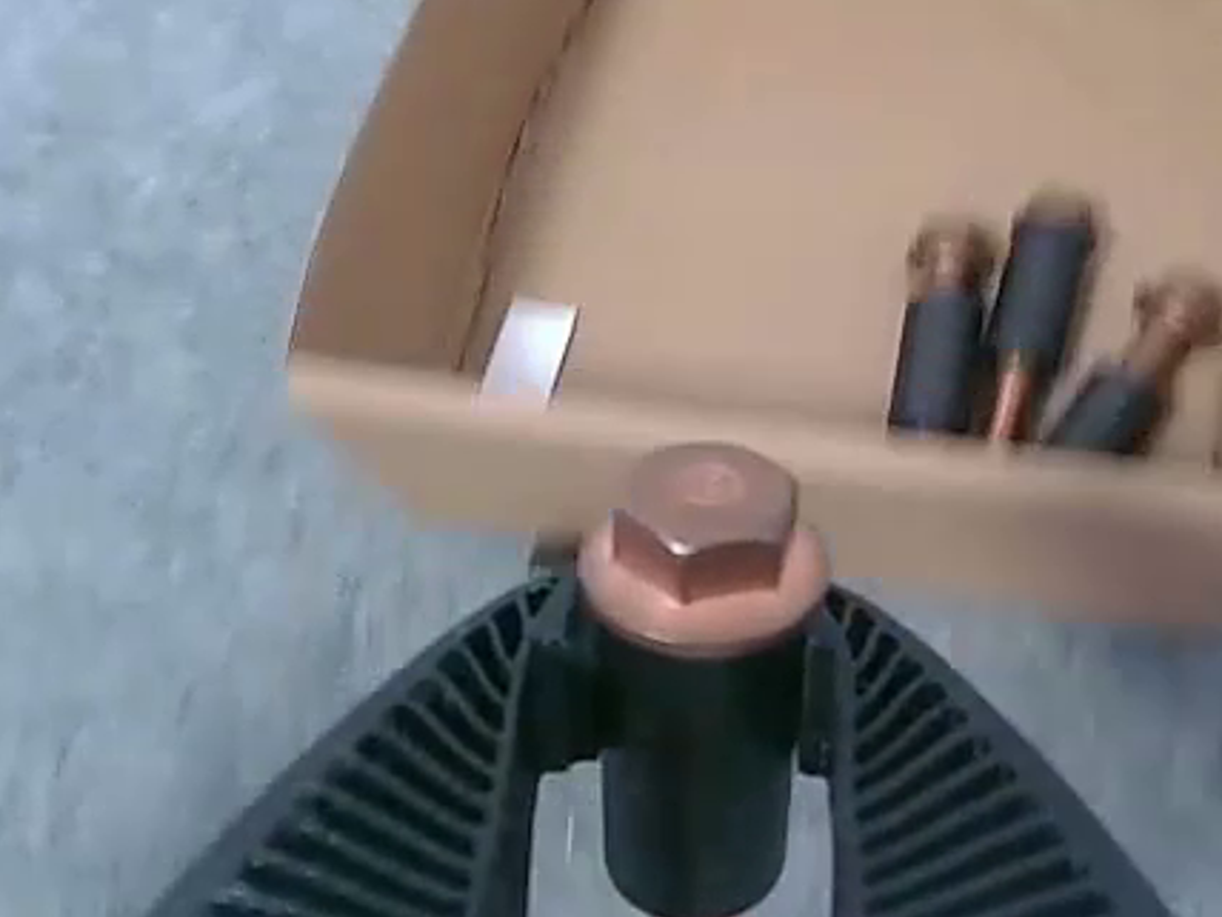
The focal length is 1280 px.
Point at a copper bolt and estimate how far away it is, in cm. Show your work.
Pixel: (1180, 309)
Edge pixels: (1164, 383), (1189, 272)
Span in the image = √((1189 − 1164)² + (383 − 272)²) = 114 px
True span ≈ 2.6 cm
Distance from the camera = focal length × true span / span in the image = 1280 × 2.6 / 114 = 29.2 cm
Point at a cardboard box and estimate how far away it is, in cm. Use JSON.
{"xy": [775, 1], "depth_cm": 36.5}
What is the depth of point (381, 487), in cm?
31.3
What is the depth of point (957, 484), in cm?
22.3
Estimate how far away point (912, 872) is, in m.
0.090
